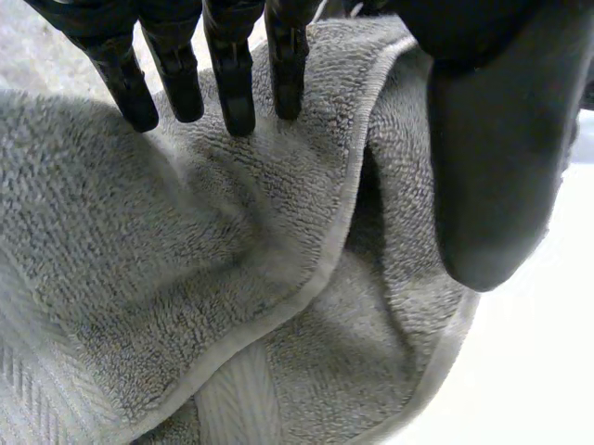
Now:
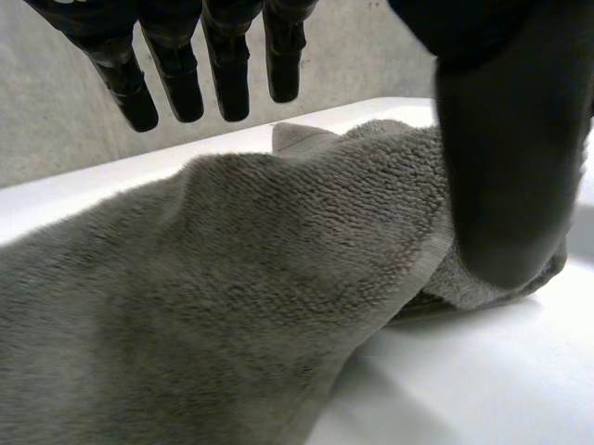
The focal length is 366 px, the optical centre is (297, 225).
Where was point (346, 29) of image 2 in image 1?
out of view
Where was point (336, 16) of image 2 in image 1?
out of view
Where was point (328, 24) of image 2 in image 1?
out of view
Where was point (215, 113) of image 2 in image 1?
hidden
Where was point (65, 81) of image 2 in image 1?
out of view
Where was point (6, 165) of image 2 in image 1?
out of view
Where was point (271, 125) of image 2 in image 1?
hidden
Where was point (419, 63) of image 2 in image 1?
out of view
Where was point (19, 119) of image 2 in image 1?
out of view
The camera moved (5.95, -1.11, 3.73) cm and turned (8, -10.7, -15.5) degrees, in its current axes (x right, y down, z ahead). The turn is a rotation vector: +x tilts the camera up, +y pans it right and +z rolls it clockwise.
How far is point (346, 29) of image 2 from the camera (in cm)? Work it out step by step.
Same point in image 1: out of view, so can't triangulate
Estimated depth ≈ 82.0 cm
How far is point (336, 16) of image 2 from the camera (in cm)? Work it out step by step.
Same point in image 1: out of view, so can't triangulate
Estimated depth ≈ 79.5 cm
